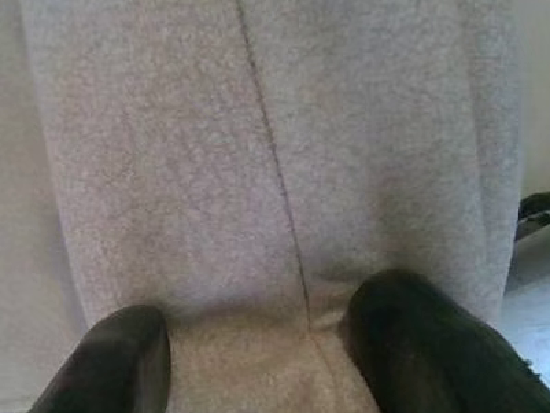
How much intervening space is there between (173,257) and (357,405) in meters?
0.040

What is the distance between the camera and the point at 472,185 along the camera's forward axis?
3.69 inches

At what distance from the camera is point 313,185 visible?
3.68 inches

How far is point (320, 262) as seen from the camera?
3.87 inches

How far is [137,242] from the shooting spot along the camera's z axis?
97mm

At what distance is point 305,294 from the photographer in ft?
0.330

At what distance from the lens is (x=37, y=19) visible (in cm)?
9.0

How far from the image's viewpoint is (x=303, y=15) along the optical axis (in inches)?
3.35

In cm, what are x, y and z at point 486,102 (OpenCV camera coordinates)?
(3.2, -1.6, 9.1)

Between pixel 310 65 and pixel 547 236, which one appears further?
pixel 547 236

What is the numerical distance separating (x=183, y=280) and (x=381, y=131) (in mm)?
42

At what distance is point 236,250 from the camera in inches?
3.80

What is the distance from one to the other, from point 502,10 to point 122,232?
0.069 meters

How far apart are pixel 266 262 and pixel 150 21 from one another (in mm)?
44

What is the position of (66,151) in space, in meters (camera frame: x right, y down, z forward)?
(-0.036, -0.010, 0.094)

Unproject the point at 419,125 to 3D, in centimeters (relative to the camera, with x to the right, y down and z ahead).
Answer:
(2.2, -1.2, 9.1)

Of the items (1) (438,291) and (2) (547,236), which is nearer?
(1) (438,291)

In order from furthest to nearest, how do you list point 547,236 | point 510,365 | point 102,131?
point 547,236 → point 102,131 → point 510,365

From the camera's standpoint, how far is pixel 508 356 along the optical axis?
7.1 cm

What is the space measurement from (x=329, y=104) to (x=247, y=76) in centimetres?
1.4

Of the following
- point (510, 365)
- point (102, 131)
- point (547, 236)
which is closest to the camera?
point (510, 365)
